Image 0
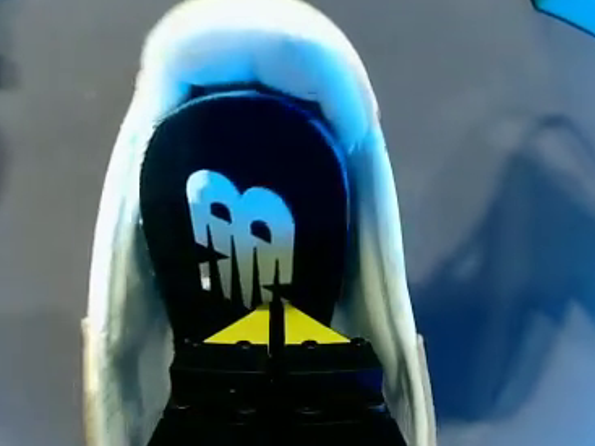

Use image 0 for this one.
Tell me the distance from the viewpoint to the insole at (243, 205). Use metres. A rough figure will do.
0.09
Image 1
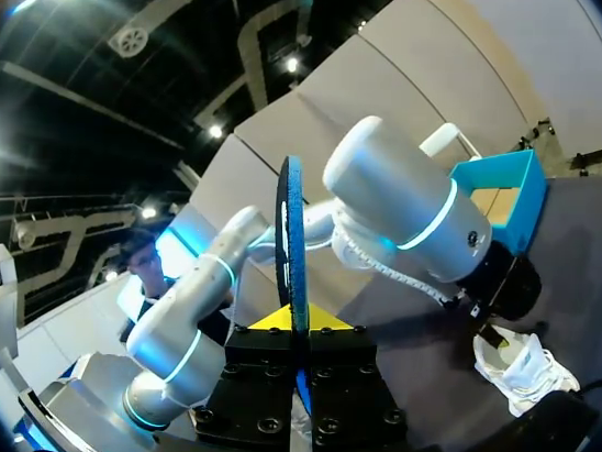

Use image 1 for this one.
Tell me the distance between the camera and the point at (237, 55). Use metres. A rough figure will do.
3.80
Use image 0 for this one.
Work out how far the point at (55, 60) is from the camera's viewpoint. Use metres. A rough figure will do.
0.16
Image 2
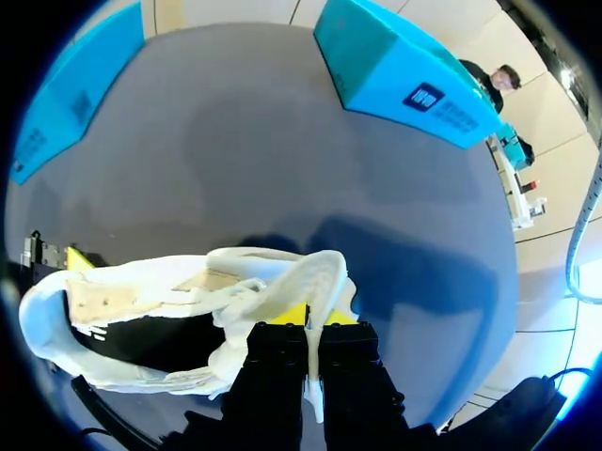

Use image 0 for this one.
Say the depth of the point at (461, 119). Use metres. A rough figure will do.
0.18
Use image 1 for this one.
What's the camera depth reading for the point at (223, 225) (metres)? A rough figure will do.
1.94
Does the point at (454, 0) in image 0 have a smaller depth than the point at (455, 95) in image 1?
Yes.
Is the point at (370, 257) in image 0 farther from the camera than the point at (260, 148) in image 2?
No.
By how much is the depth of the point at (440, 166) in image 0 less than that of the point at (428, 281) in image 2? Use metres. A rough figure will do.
0.05
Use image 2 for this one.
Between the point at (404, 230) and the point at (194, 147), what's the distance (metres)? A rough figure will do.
0.26
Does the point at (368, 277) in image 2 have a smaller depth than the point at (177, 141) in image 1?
Yes.
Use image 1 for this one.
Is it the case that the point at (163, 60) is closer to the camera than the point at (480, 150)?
No.
